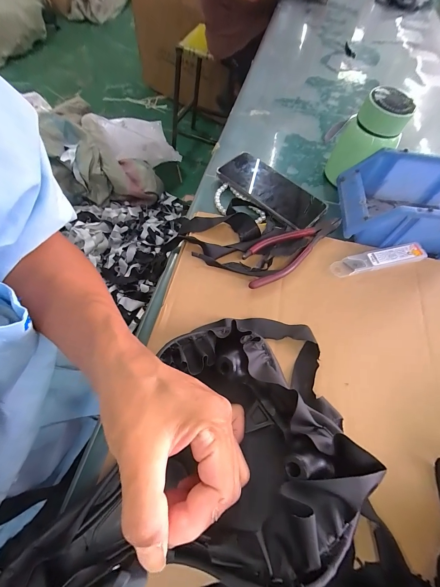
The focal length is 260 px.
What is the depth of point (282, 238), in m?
0.321
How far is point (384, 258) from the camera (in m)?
0.323
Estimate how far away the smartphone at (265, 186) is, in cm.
38.1
